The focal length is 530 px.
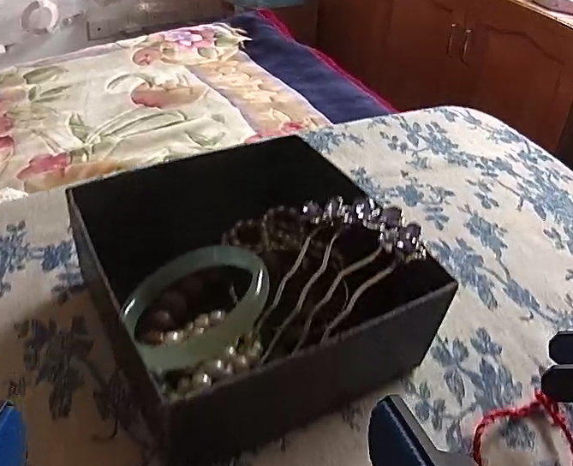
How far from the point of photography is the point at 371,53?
5.763 feet

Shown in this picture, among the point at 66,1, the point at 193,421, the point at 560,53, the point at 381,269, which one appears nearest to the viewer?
the point at 193,421

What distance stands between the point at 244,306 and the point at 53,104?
3.311ft

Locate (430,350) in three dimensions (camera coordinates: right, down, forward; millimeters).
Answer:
(73, 57, 252)

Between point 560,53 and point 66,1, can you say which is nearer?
point 560,53

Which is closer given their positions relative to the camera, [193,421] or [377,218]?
[193,421]

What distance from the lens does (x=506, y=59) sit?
4.360 ft

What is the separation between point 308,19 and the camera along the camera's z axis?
1.870 meters

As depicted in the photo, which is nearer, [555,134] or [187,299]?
[187,299]

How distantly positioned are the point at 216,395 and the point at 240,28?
140.8cm

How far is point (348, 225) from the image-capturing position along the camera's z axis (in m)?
0.226

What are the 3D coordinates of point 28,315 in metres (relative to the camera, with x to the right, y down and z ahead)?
(-0.128, 0.041, 0.238)

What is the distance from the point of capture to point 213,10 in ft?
6.934

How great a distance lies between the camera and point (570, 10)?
122.4 cm

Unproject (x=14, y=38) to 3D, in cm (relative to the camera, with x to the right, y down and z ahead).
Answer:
(-101.6, -77.6, 173.8)

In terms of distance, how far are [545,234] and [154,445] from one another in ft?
0.960

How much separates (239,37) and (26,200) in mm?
1175

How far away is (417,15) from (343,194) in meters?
1.494

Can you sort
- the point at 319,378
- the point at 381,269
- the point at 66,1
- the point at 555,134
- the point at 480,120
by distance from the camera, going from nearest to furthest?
the point at 319,378
the point at 381,269
the point at 480,120
the point at 555,134
the point at 66,1

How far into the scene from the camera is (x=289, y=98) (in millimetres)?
1124

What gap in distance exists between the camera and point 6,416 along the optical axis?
9.4cm

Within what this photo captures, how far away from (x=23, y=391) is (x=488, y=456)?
21.0 centimetres

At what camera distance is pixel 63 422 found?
196 mm
